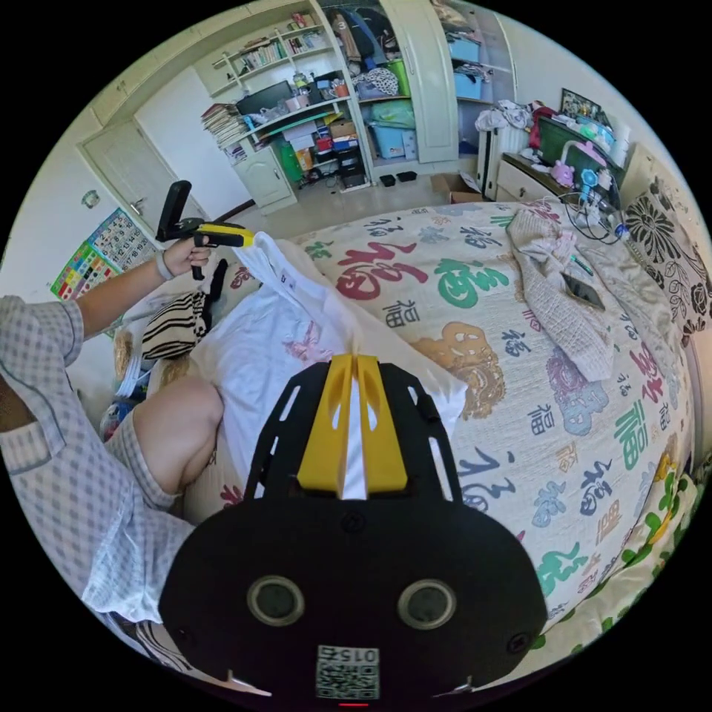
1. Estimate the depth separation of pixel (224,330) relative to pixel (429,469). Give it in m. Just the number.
0.457
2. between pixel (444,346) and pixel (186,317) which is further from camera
pixel (186,317)
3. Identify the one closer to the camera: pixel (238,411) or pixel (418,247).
pixel (238,411)
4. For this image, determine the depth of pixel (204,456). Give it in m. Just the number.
0.388
